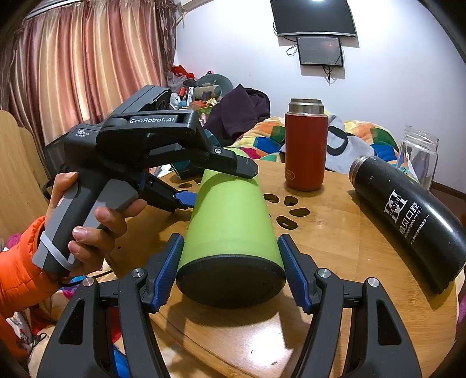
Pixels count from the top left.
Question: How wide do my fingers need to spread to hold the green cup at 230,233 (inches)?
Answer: ~2.3 in

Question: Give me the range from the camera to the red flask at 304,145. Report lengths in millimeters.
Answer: ~214 mm

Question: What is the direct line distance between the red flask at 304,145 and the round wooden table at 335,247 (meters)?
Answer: ~0.132 m

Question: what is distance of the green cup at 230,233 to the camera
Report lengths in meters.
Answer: ~0.096 m

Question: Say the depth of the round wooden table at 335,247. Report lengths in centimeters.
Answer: ~15.0 cm

